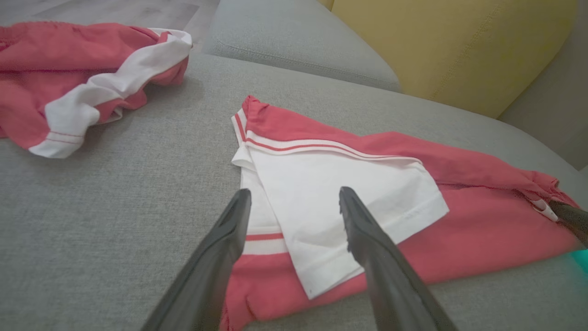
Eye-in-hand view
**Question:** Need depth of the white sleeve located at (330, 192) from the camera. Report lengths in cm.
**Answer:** 17.5 cm

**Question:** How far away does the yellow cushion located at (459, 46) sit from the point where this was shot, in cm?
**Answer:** 53.9 cm

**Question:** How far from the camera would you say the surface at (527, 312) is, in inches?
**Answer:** 6.7 in

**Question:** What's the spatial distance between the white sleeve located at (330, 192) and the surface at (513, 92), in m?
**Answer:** 0.788 m

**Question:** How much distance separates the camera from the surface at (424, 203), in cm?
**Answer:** 16.5 cm

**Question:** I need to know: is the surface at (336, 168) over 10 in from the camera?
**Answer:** no

